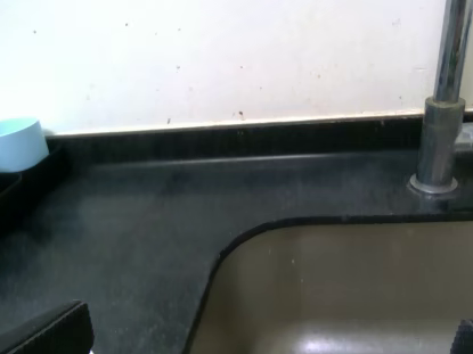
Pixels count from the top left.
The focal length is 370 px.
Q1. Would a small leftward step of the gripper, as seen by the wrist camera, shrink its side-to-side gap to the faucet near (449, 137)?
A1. No.

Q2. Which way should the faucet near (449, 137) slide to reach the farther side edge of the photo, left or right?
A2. Left.

